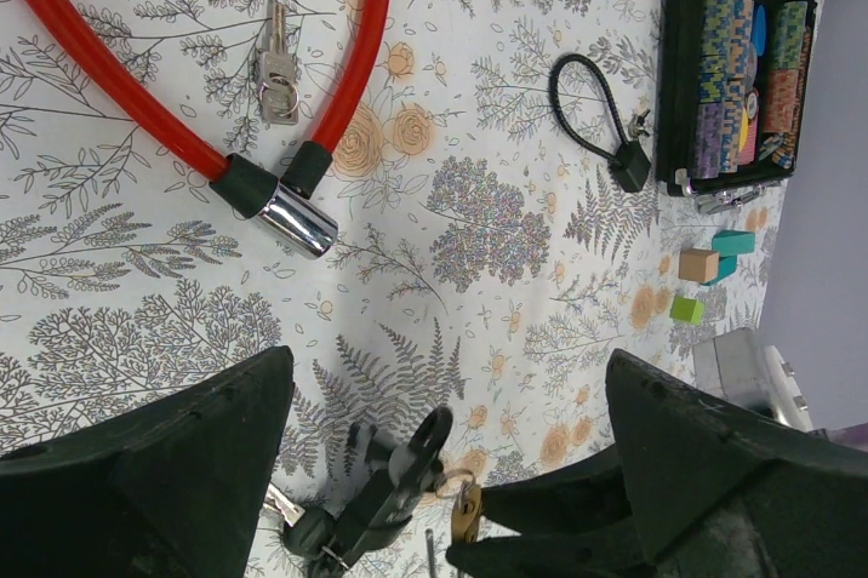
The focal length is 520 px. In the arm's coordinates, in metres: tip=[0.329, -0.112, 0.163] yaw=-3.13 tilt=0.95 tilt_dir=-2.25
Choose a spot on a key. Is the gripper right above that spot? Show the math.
Key: at (277, 68)
Going straight down, the gripper lands at: (244, 286)
Offset right in the image ≈ 0.018 m
Offset up in the image ≈ 0.104 m
Image right, in the arm's axes = (cos(yaw), sin(yaw)) = (cos(-3.13), sin(-3.13)) = (-1.000, -0.012)
Image up, in the arm's axes = (-sin(yaw), cos(yaw)) = (0.012, -1.000)
Move = offset right × image right + offset up × image up = 0.018 × (-1.000, -0.012) + 0.104 × (0.012, -1.000) = (-0.017, -0.104) m
New position = tip + move = (0.329, -0.112) + (-0.017, -0.104) = (0.312, -0.216) m
Distance to move = √((-0.017)² + (-0.104)²) = 0.105 m
Lined up (within 0.02 m)? 0.105 ≥ 0.02, so no
